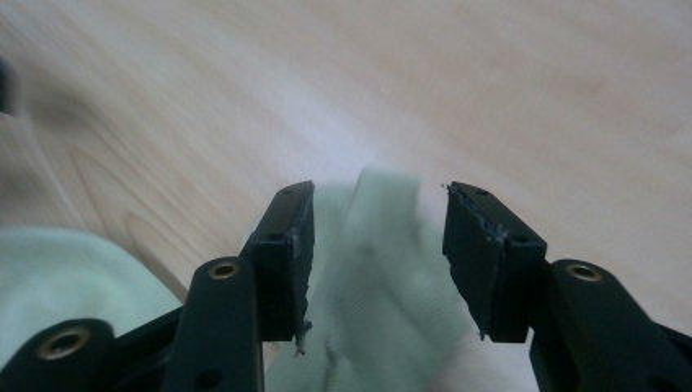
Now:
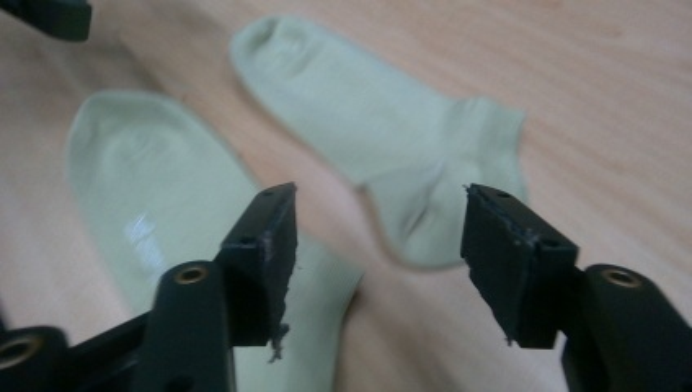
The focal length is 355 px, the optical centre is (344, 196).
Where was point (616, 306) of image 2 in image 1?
on the gripper
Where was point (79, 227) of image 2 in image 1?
out of view
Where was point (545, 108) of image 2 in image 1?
[612, 233]
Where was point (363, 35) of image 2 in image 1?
[371, 118]
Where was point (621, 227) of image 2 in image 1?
out of view
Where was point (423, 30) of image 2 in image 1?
[447, 114]
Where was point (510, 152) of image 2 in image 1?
hidden
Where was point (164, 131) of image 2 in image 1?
[94, 274]
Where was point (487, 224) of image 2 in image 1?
on the gripper
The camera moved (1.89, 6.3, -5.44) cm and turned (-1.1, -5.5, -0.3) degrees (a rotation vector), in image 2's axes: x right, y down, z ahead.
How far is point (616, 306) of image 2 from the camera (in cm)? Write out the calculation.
Match in image 1: it moves with the camera, so can't triangulate
Estimated depth ≈ 5.9 cm
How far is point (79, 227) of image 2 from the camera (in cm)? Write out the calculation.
Match in image 1: out of view, so can't triangulate
Estimated depth ≈ 17.7 cm
